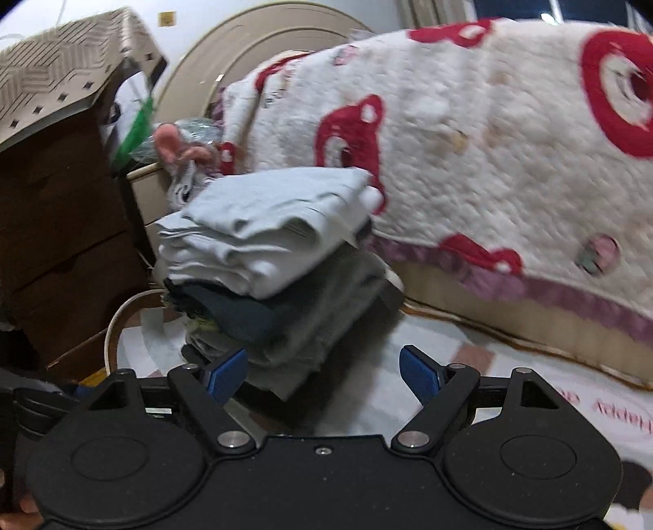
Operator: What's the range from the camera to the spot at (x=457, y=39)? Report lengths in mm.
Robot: 352 millimetres
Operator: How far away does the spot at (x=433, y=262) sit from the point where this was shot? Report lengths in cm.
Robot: 54.7 centimetres
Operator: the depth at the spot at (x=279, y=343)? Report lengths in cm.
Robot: 33.2 centimetres
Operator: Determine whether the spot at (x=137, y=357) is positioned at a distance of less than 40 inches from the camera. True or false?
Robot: true
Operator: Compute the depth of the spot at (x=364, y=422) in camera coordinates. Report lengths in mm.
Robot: 401 millimetres
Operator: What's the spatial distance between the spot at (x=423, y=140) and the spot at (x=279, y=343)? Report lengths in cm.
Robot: 40.0 centimetres
